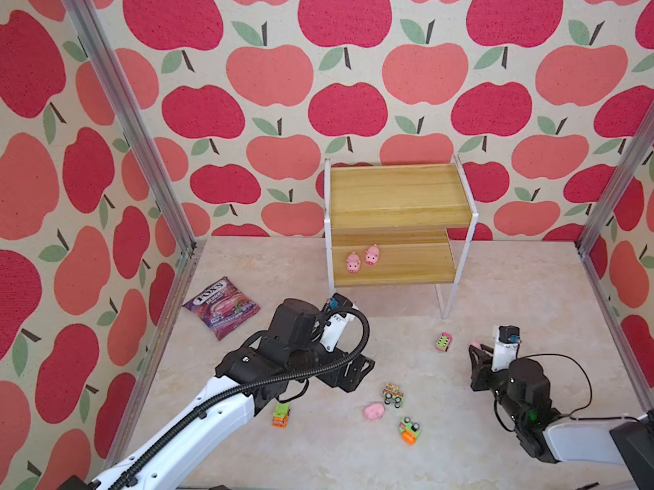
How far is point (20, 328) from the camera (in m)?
0.66
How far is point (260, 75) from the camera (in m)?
0.91
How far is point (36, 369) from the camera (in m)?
0.70
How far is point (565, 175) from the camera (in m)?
1.10
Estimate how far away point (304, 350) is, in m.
0.66
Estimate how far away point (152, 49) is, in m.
0.85
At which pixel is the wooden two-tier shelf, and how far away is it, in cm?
(386, 224), 80.7 cm
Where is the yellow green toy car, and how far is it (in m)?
(392, 394), 0.903 m
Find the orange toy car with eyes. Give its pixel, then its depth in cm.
(410, 430), 85.9 cm
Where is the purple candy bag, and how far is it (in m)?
(224, 307), 1.047 m
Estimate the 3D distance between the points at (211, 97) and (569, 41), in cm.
78.0
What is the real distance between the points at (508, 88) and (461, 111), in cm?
11.1
